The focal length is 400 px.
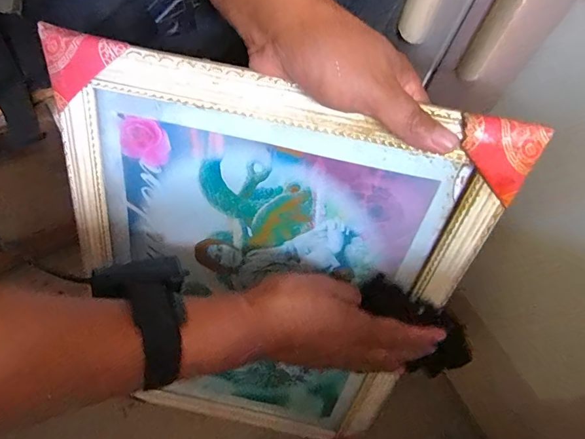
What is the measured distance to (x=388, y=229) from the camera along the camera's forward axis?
345mm

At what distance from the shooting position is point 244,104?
28.3cm

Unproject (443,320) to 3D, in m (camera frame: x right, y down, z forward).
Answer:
(0.136, 0.091, 0.373)

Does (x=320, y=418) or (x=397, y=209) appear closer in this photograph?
(x=397, y=209)

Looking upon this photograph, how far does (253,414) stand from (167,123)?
1.341 feet

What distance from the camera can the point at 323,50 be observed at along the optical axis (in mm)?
237

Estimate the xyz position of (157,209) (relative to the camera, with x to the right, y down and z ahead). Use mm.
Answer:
(-128, -10, 367)

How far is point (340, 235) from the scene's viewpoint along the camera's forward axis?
0.356m

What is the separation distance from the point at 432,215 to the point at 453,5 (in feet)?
0.611

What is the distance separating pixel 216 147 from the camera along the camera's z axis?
320 millimetres

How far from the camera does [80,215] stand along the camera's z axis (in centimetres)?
36.0

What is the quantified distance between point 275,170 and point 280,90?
0.068m

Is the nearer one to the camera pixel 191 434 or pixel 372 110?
pixel 372 110

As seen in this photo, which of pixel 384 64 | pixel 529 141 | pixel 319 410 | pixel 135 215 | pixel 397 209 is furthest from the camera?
pixel 319 410

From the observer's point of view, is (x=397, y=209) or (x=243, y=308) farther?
(x=397, y=209)

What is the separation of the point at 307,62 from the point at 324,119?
1.96 inches

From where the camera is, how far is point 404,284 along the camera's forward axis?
0.368m

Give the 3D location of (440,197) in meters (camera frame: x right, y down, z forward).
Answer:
(0.114, -0.018, 0.319)

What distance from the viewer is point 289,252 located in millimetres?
378

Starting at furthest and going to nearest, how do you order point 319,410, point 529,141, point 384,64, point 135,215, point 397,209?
point 319,410 → point 135,215 → point 397,209 → point 529,141 → point 384,64

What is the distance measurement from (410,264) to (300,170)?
131mm

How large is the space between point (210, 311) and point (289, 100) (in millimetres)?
161

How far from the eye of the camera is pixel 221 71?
27.3cm
